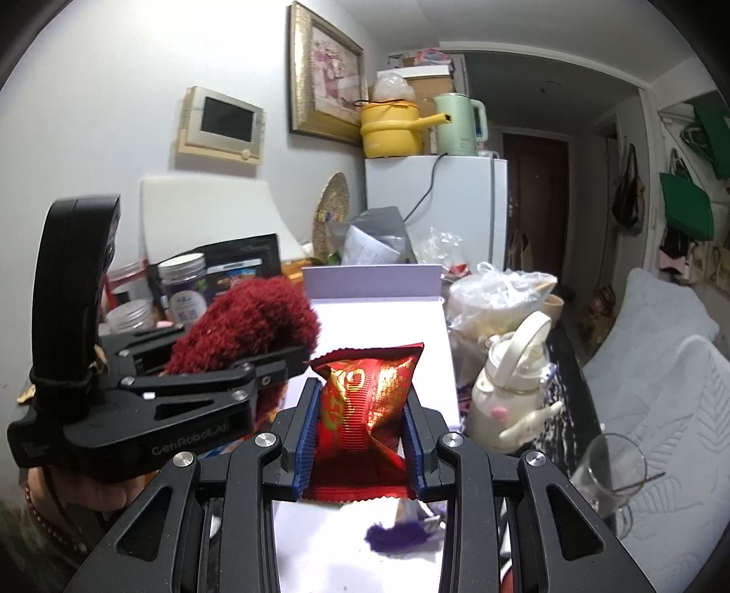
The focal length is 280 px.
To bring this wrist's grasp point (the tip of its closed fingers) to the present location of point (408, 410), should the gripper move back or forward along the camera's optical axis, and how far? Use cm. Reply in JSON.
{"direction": "back", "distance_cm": 3.5}

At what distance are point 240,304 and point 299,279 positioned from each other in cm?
46.8

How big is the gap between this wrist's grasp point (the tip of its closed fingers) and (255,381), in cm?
5.2

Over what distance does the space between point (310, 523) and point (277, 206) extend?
69.7cm

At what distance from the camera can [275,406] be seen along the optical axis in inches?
6.19

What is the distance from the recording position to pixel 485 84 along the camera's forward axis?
1.545 m

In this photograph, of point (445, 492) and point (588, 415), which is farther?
point (588, 415)

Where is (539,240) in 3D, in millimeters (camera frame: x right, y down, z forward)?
(2320, -908, 2991)

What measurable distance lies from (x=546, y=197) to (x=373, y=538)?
3.835 metres

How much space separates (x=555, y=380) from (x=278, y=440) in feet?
1.814

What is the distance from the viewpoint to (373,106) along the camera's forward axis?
77.8 centimetres

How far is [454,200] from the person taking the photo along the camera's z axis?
856 mm

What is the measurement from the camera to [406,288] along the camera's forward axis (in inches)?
17.49

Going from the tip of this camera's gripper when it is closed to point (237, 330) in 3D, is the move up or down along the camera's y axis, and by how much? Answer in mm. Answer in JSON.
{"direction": "up", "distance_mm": 27}

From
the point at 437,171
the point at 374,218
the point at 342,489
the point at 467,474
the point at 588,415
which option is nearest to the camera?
the point at 467,474

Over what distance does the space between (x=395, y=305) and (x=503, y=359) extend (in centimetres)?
20.7

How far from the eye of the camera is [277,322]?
0.151 meters

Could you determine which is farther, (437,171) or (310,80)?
(437,171)

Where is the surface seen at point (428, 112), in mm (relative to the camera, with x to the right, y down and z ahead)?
(261, -749, 842)

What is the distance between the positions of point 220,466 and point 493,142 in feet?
12.817

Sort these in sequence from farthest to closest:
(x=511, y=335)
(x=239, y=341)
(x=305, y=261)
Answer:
(x=305, y=261) > (x=511, y=335) > (x=239, y=341)

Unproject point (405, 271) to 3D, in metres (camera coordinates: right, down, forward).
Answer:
(0.072, -0.062, 0.431)

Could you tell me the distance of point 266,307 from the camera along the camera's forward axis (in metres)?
0.147

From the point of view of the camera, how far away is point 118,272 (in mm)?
272

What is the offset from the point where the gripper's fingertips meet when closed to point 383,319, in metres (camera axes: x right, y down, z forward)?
(0.035, -0.024, 0.295)

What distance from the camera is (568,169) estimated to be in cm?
244.2

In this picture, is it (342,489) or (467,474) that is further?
(342,489)
